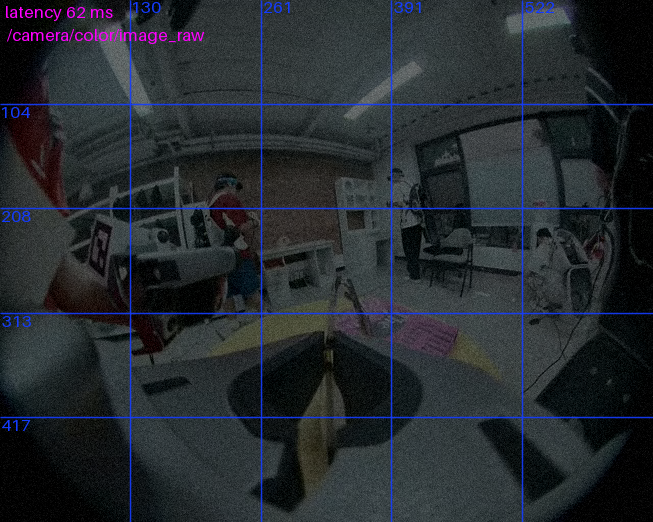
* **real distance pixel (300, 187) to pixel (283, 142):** 0.89 m.
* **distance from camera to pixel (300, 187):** 2.80 m.
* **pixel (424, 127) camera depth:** 2.15 m.
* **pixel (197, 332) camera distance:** 1.47 m.
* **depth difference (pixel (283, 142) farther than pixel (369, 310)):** 1.84 m.
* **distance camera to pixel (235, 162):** 2.17 m.
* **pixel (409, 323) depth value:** 0.30 m.
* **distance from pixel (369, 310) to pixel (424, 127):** 3.65 m.
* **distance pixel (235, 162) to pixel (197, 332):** 2.70 m.
